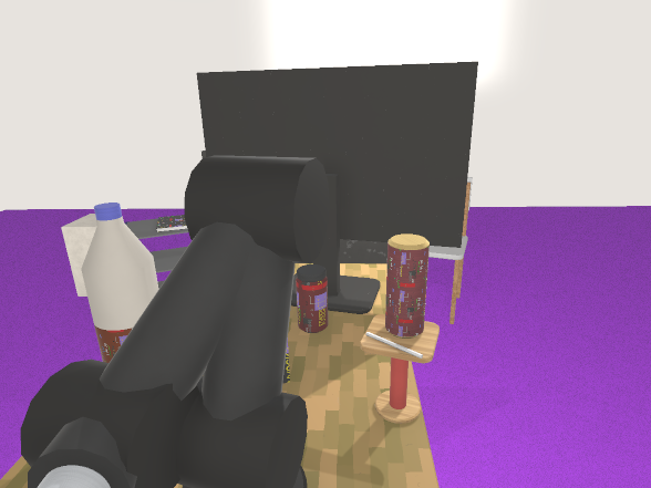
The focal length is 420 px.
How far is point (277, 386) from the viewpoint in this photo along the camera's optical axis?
1.393ft

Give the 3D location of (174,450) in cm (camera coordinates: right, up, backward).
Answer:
(-14.1, -19.3, -39.5)

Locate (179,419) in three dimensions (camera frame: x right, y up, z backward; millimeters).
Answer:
(-137, -166, -399)

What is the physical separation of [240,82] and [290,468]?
2.410ft

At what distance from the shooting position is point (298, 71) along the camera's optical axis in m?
0.840

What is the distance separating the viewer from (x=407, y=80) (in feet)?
2.592

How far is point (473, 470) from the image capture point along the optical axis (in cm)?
162.6

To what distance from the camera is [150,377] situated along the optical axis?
375 millimetres

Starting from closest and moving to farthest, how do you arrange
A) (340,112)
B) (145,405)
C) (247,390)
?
(145,405), (247,390), (340,112)

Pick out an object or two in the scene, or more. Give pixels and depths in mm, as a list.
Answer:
- can (406,284): 541 mm
- monitor (362,145): 853 mm
- jar (311,298): 793 mm

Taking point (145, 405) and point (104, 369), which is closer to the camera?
point (145, 405)

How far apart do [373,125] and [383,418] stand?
1.753 feet

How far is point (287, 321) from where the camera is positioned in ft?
1.418

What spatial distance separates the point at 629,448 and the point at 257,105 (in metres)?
1.948

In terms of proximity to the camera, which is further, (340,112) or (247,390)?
(340,112)

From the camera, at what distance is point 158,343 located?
1.245 feet

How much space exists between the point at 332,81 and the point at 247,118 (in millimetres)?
201

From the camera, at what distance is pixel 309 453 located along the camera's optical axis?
55.0cm
